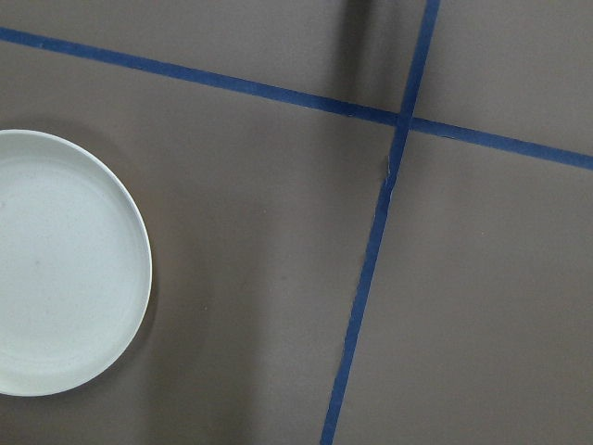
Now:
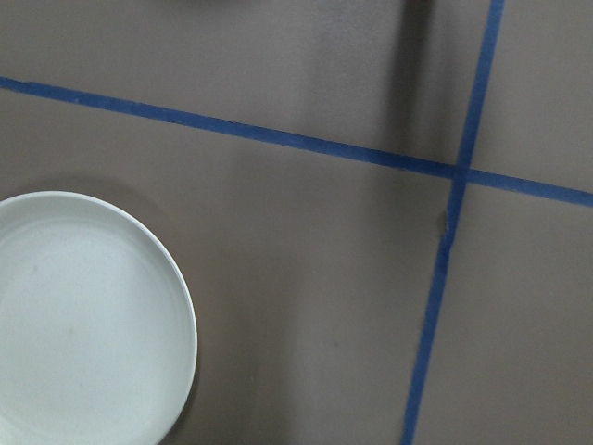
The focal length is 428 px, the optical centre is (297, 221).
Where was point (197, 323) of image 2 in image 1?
[157, 258]
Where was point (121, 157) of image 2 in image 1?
[84, 99]
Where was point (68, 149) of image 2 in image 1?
[33, 91]
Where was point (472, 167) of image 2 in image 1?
[414, 115]
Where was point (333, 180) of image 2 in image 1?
[284, 125]
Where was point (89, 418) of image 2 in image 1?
[56, 344]
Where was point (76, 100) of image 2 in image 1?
[40, 44]
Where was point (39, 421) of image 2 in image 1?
[10, 346]
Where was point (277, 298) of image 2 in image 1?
[231, 236]
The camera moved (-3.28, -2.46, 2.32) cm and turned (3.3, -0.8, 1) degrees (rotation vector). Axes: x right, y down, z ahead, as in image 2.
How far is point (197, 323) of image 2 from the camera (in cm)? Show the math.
Match in image 1: (157, 258)
Lens distortion: small
Without the rotation = (157, 258) rotated by (-3.3, 0.8, -1) degrees = (164, 285)
Disparity in y = 285 - 323 = -38 px
Pixels from centre = 285 - 221 = 64 px
Depth = (focal length * move down - pixels from centre * move ahead) / disparity = (428 * (-2.46) - 64 * 2.32) / (-38) = (-1052.88 - 148.48) / (-38) = -1201.36 / (-38) = 31.6 cm
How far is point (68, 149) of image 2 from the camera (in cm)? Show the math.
Match in image 1: (33, 91)
Lens distortion: small
Without the rotation = (33, 91) rotated by (-3.3, 0.8, -1) degrees = (43, 123)
Disparity in y = 123 - 149 = -26 px
Pixels from centre = 123 - 221 = -98 px
Depth = (focal length * move down - pixels from centre * move ahead) / disparity = (428 * (-2.46) - (-98) * 2.32) / (-26) = (-1052.88 - (-227.36)) / (-26) = -825.52 / (-26) = 31.8 cm
